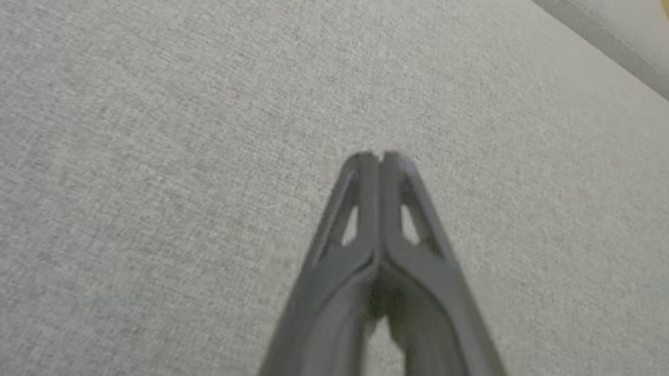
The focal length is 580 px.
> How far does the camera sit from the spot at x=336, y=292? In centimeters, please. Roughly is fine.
About 8 cm
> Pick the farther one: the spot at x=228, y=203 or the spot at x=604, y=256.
The spot at x=604, y=256
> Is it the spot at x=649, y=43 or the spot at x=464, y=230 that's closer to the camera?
The spot at x=464, y=230
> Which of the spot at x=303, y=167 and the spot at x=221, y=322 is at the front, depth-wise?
The spot at x=221, y=322
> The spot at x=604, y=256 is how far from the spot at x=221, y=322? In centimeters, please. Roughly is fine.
About 20 cm
